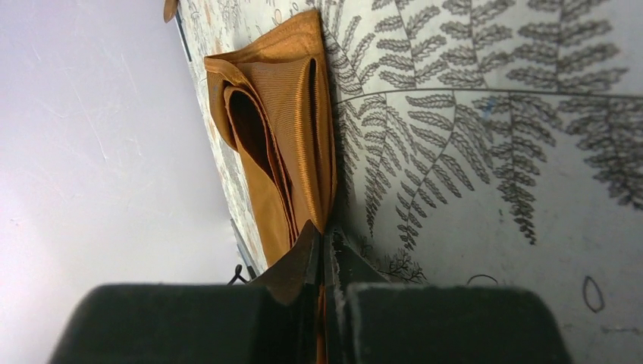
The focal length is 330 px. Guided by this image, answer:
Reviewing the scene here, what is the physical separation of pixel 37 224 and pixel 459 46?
2.841ft

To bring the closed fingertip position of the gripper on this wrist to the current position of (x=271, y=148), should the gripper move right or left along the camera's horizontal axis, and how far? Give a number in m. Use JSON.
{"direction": "left", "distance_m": 0.028}

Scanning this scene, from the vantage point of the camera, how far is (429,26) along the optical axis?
7.0cm

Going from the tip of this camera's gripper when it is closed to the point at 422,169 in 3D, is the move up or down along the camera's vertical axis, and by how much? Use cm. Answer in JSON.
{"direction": "up", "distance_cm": 2.3}

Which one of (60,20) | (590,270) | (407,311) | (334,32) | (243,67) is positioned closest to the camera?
(407,311)

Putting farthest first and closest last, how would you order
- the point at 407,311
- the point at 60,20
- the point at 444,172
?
the point at 60,20, the point at 444,172, the point at 407,311

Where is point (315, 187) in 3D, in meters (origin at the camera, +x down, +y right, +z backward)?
(0.001, -0.003, -0.129)

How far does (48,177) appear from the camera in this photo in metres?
0.65

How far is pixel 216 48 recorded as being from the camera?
1.009 feet

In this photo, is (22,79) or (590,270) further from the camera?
(22,79)

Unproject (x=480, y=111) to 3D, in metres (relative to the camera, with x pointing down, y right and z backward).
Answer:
(-0.015, 0.031, -0.065)

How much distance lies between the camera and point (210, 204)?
812mm

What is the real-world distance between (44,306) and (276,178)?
2.744 feet

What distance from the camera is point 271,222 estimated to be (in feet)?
0.81

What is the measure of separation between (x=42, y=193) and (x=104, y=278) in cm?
23.0

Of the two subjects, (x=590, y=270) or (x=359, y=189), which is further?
(x=359, y=189)

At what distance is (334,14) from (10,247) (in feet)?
2.83

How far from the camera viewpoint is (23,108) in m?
0.60

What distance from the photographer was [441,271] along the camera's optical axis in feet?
0.30

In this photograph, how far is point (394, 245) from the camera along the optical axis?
0.11 m

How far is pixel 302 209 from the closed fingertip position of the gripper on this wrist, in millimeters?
15

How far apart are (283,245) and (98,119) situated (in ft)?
2.03

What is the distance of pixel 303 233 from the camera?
12.3cm

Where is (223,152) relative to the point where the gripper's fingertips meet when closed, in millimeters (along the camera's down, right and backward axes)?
(-72, -161, -373)

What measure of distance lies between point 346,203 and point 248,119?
0.292ft

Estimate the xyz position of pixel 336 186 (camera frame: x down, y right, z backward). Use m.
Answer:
(0.000, 0.005, -0.134)

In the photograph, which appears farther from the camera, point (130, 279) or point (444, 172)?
point (130, 279)
